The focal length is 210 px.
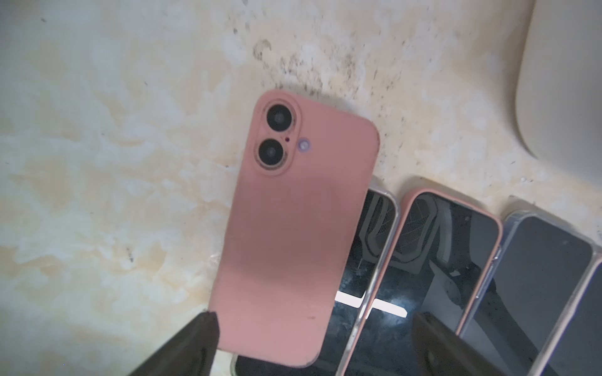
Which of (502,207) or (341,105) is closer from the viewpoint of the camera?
(341,105)

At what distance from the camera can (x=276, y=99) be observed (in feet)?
0.353

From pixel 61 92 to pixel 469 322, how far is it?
295 millimetres

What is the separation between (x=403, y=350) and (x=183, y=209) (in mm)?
177

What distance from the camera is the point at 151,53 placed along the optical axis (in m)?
0.119

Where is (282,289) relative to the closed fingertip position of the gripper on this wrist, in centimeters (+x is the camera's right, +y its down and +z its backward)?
(-1.4, 0.0, -2.7)

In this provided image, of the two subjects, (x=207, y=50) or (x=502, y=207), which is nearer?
(x=207, y=50)

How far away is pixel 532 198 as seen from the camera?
0.156 m

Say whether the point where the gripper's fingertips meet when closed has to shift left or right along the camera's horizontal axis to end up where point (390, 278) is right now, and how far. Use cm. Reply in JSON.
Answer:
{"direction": "right", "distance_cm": 5.7}

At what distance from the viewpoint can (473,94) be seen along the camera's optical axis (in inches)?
5.58

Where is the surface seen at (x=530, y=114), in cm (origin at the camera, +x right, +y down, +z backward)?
(13.9, -4.8, -13.1)

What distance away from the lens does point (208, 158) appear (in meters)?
0.129

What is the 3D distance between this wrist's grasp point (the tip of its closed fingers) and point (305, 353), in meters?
0.053

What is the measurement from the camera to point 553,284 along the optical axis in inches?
6.24

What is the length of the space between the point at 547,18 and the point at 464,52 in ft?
0.137

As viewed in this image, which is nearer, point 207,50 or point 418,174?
point 207,50

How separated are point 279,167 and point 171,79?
0.081 meters

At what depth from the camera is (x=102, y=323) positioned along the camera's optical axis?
0.134 metres

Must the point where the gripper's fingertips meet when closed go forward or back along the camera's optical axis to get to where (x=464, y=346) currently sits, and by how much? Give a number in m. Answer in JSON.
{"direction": "back", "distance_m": 0.025}

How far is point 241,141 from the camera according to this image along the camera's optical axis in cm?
13.0

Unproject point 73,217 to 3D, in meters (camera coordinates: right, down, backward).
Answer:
(-0.139, 0.011, -0.125)

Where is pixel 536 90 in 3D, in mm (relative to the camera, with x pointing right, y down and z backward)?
(137, -60, -126)

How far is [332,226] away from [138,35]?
14.7cm

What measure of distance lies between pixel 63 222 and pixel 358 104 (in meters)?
0.191

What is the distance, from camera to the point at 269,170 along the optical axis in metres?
0.112
